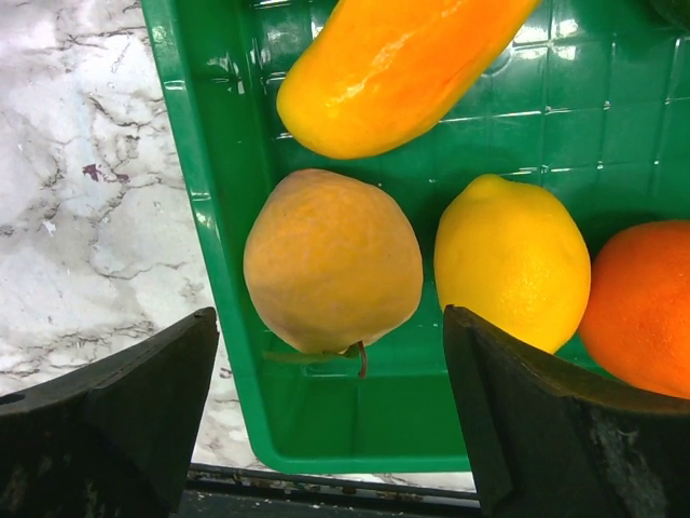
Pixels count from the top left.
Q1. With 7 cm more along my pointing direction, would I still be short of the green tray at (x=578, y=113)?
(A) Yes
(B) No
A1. A

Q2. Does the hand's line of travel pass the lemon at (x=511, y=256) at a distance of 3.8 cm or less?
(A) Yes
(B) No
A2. B

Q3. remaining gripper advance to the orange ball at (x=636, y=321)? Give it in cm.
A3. 0.6 cm

